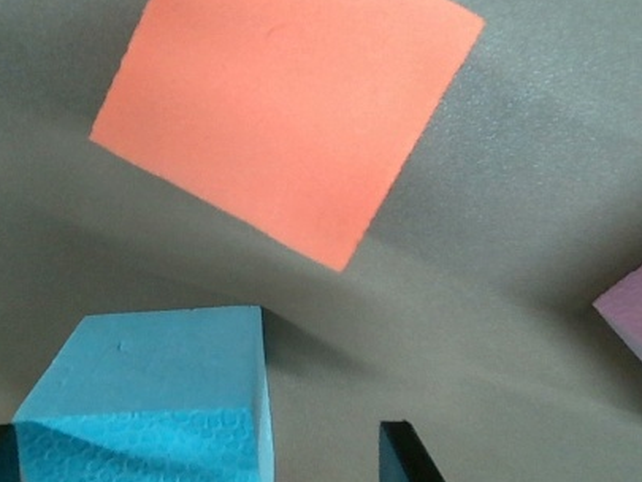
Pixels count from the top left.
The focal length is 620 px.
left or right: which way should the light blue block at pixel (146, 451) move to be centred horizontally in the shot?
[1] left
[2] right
[2]
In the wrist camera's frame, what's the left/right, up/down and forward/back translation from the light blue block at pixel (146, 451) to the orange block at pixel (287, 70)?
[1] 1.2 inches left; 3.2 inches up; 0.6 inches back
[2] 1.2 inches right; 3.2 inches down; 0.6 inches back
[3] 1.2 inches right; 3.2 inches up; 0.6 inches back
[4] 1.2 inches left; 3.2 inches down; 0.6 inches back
[3]
